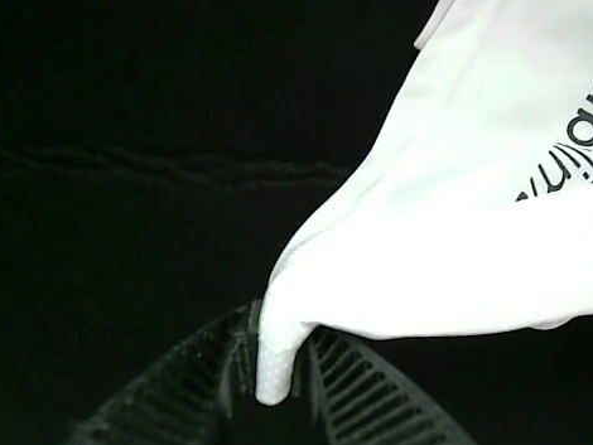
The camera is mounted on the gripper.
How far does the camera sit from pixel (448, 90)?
I'd say 20.7 cm.
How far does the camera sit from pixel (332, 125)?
I'd say 23.0 cm.
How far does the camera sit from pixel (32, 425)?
I'd say 25.9 cm.
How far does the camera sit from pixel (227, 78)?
I'd say 23.8 cm.
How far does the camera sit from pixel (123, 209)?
I'd say 24.8 cm.
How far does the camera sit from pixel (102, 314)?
I'd say 25.1 cm.
